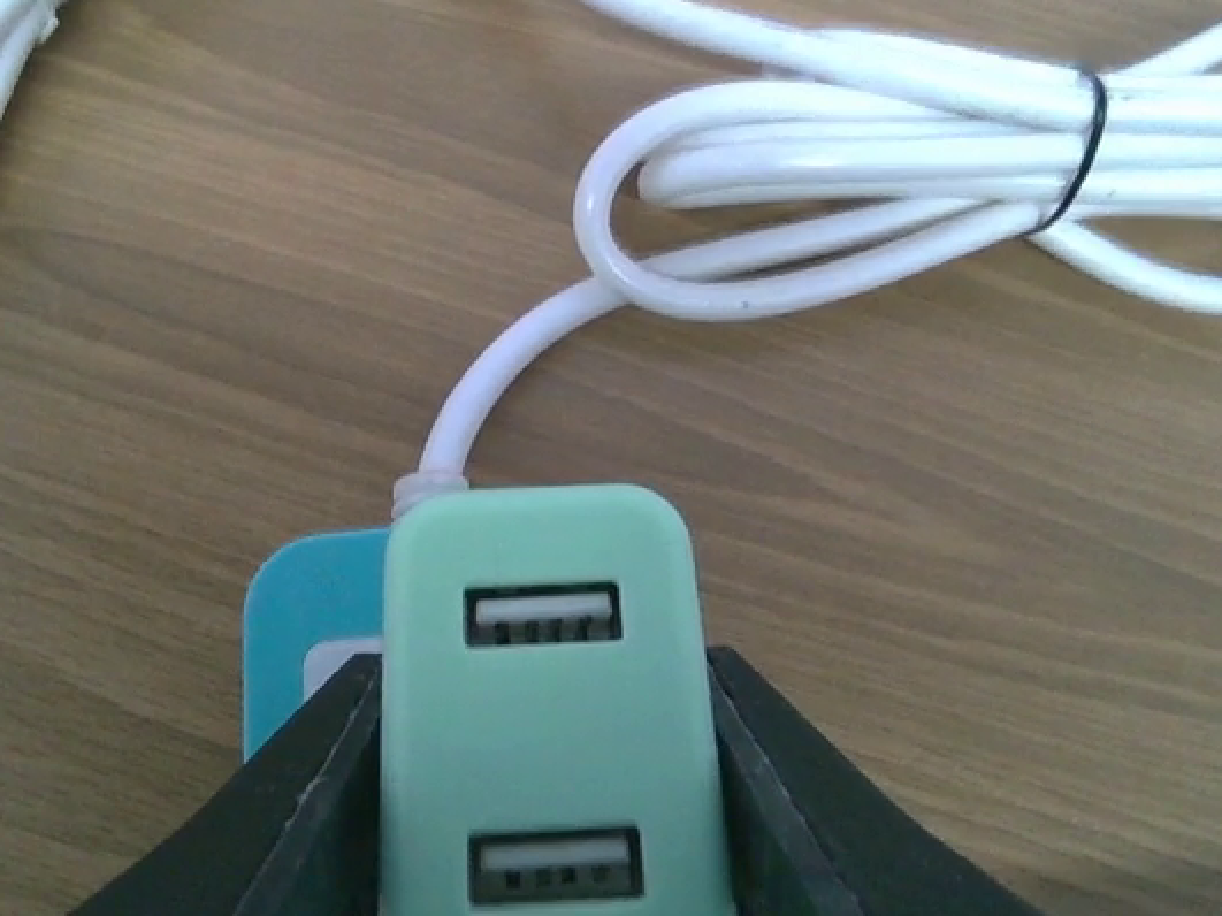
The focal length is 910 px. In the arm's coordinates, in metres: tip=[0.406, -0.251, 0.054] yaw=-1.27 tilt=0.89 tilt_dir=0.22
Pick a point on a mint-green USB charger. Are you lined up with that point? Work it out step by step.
Mint-green USB charger: at (551, 792)
Spot straight below the gripper: (542, 710)
Offset right in the image ≈ -0.002 m
Offset up in the image ≈ -0.009 m
Image right, in the arm's axes = (cos(yaw), sin(yaw)) = (cos(-1.27), sin(-1.27)) = (0.296, -0.955)
Image up, in the arm's axes = (-sin(yaw), cos(yaw)) = (0.955, 0.296)
Move = offset right · image right + offset up · image up = -0.002 · (0.296, -0.955) + (-0.009) · (0.955, 0.296) = (-0.009, -0.001) m
Goal = tip + move = (0.406, -0.251) + (-0.009, -0.001) = (0.397, -0.252) m
Length of the move = √((-0.009)² + (-0.001)²) = 0.009 m
Lined up (within 0.02 m)? 0.009 < 0.02, so yes
